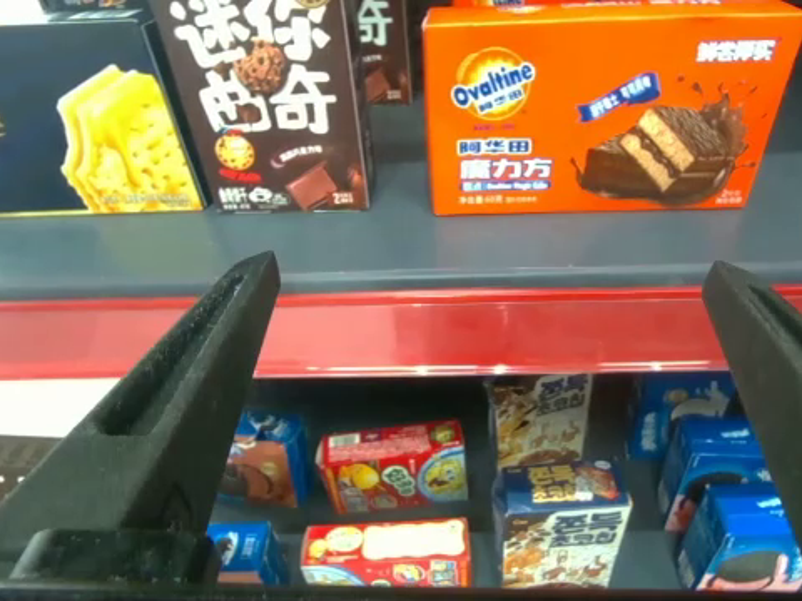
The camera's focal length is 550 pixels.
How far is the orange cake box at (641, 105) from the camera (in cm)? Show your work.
Real size ≈ 17.5 cm
Endpoints: (428, 110), (779, 102)
Size in the image = sqrt((779 - 428)^2 + (110 - 102)^2) = 351 px
Depth = focal length * real size / size in the image = 550 * 17.5 / 351 = 27.4 cm
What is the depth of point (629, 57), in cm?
26.0
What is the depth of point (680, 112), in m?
0.28
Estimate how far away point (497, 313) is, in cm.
26.3
